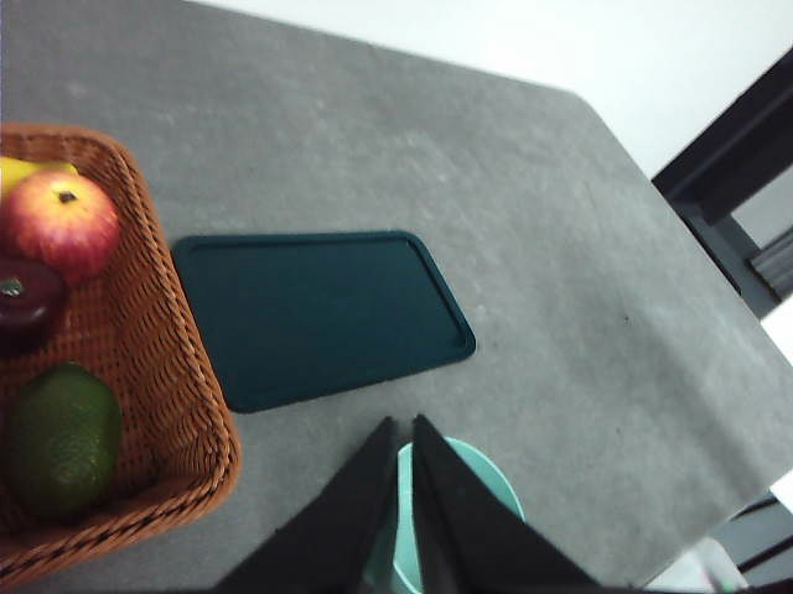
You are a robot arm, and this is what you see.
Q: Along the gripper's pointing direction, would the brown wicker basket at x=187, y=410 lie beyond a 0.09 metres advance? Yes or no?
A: Yes.
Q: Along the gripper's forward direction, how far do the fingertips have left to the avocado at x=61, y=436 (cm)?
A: I'd say 14.4 centimetres.
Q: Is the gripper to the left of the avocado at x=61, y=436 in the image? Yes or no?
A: No.
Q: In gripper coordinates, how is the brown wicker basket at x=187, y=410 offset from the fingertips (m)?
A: In the end effector's own frame, reaching the brown wicker basket at x=187, y=410 takes a move of 0.134 metres to the left, 0.114 metres down and 0.193 metres forward.
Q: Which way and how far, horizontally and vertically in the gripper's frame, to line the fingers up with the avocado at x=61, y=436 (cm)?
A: The in-plane displacement from the gripper axis to the avocado at x=61, y=436 amounts to 17.9 centimetres to the left and 9.9 centimetres down.
